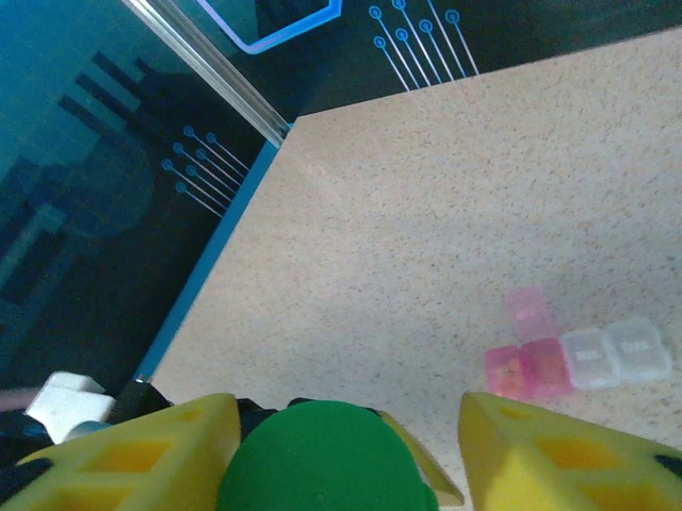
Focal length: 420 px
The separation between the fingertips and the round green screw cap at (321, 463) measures 1.8 cm.
